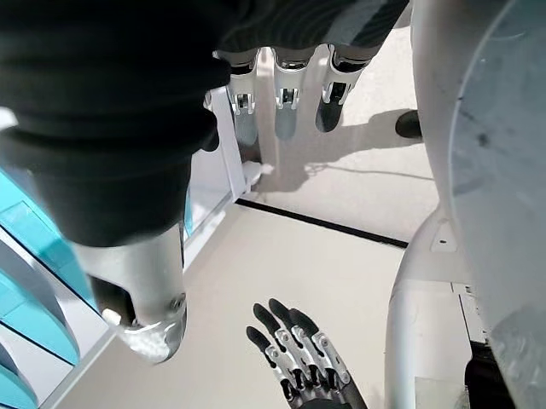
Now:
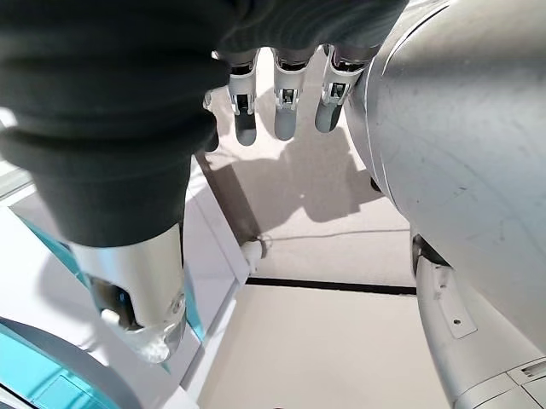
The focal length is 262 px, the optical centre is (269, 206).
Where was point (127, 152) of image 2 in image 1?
on the gripper
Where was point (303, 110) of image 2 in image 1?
hidden
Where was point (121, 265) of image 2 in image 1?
on the gripper
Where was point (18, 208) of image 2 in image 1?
hidden
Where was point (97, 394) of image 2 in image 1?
hidden
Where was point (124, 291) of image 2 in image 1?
on the gripper
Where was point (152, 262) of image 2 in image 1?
on the gripper
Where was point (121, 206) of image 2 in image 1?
on the gripper
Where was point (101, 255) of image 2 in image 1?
on the gripper
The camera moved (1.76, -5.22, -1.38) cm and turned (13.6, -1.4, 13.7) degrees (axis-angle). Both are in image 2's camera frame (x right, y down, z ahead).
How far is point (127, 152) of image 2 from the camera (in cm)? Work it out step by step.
Match in image 1: it moves with the camera, so can't triangulate
Depth: about 5.0 cm
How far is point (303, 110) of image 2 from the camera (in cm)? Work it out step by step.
Match in image 1: hidden, so can't triangulate
Depth: about 75.7 cm
